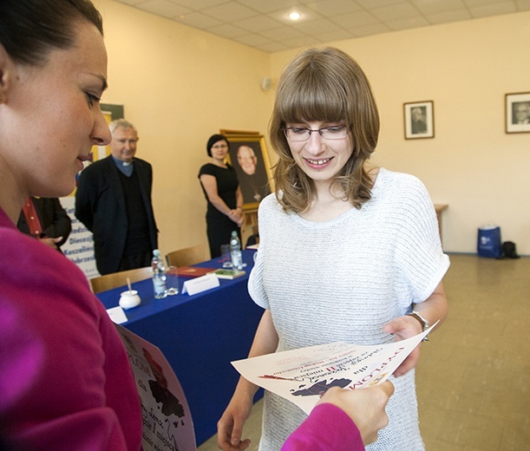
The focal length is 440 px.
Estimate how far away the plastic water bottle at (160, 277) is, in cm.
247.5
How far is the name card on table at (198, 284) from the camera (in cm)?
246.7
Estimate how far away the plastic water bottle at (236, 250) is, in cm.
300.1
